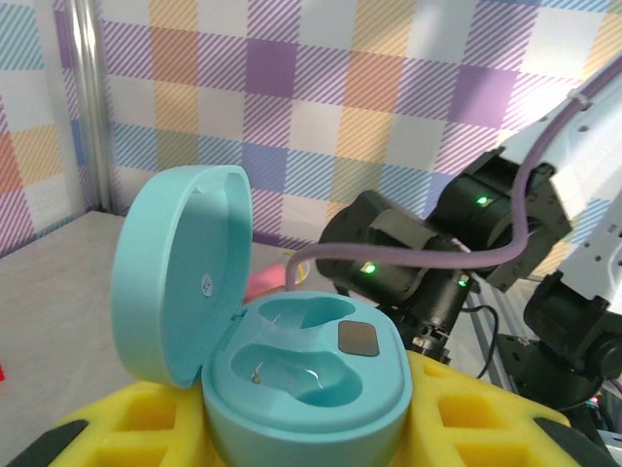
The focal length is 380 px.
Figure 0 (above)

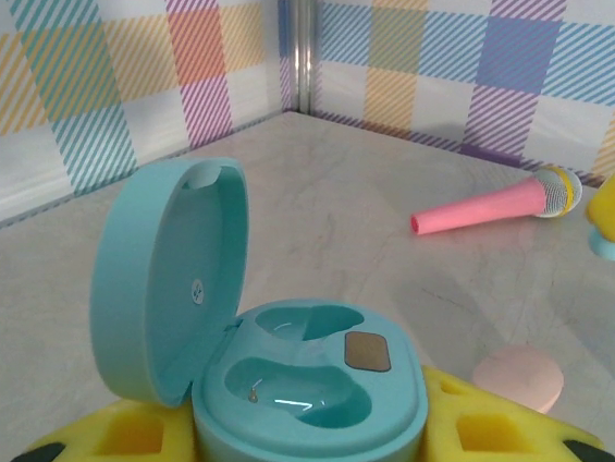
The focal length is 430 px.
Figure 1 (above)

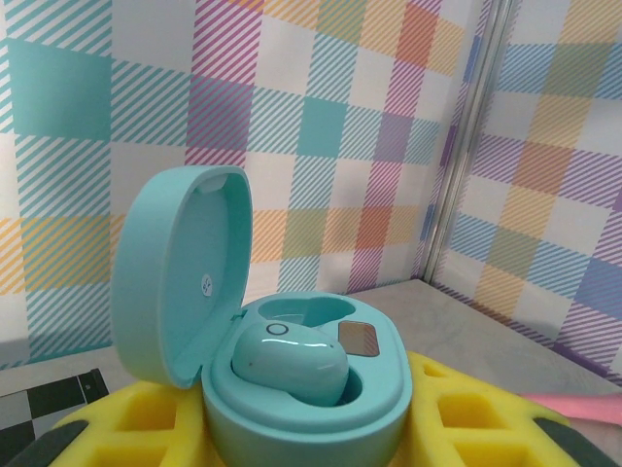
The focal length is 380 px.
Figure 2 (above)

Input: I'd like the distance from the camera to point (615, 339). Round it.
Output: 66 centimeters.
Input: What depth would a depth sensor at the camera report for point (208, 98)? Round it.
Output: 48 centimeters.
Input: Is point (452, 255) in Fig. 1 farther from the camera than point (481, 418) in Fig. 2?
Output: Yes.
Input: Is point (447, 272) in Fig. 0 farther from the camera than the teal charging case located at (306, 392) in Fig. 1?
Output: Yes.
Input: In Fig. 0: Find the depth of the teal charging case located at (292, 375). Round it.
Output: 7 centimeters.
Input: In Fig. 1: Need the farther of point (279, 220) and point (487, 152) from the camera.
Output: Point (487, 152).
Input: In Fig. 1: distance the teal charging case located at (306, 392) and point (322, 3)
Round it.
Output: 74 centimeters.
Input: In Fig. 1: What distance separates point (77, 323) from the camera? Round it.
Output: 32 centimeters.
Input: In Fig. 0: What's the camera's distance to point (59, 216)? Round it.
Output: 71 centimeters.
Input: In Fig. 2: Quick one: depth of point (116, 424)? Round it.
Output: 6 centimeters.
